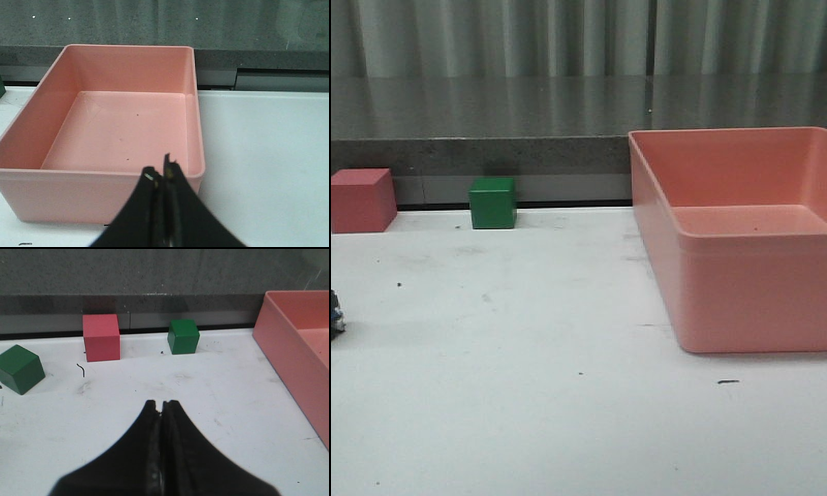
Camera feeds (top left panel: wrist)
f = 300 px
**Question:** To pick up the pink bin seen at x=99, y=177, how wide is it across, in centimeters? Format: JSON
**Answer:** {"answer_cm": 23.8}

**Question:** Tell me how far into the scene the pink bin seen at x=99, y=177 sits, measured from the camera. [centimeters] Format: JSON
**Answer:** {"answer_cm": 32.1}

